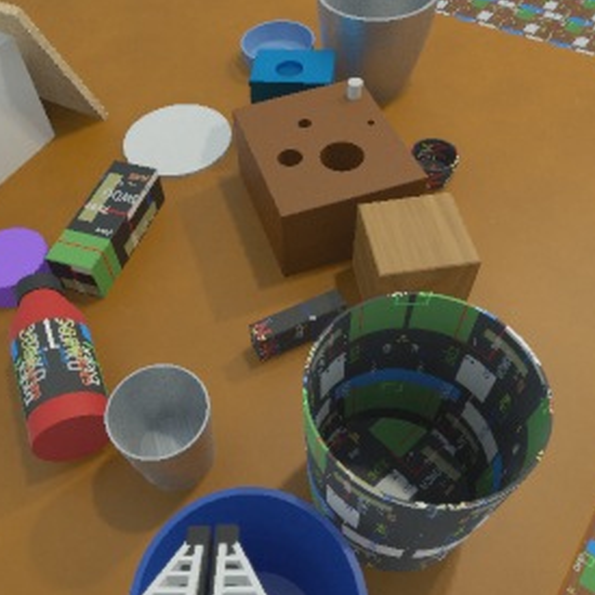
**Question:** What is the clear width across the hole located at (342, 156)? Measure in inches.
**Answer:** 1

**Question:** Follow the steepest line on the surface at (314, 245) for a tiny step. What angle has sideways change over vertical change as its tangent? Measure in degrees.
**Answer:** 0

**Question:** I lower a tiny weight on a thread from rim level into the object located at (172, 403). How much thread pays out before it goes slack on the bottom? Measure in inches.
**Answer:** 2

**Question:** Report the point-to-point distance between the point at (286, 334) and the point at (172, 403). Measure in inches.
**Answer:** 3

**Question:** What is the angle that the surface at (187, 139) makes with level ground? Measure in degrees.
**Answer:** 0

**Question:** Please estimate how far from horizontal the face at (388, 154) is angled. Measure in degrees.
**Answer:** 0

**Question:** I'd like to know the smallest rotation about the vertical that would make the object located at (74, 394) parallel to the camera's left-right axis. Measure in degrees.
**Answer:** 65

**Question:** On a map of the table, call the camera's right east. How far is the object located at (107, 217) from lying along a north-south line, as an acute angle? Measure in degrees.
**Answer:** 19

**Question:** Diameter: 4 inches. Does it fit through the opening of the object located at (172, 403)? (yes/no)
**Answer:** No.

